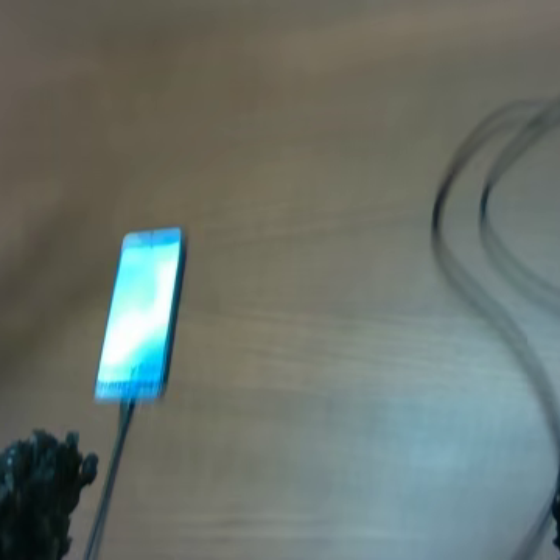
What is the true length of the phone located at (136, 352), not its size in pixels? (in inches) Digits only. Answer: 6.8
